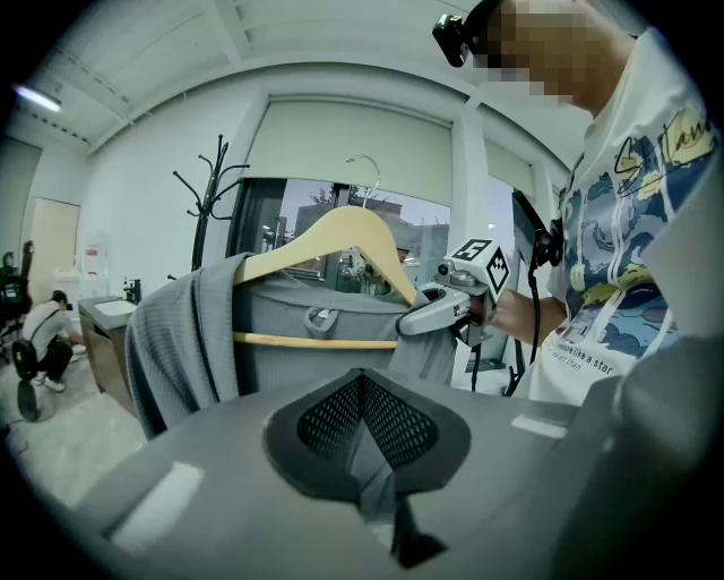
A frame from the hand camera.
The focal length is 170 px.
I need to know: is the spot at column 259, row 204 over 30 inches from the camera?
Yes
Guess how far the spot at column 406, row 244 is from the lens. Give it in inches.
Roughly 46.3 inches
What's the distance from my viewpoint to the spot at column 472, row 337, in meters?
Roughly 0.242 meters
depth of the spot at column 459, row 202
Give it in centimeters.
Roughly 94.5 centimeters
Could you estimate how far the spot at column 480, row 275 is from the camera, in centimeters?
Roughly 20.5 centimeters
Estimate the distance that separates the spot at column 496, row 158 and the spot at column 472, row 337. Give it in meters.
Roughly 1.632 meters
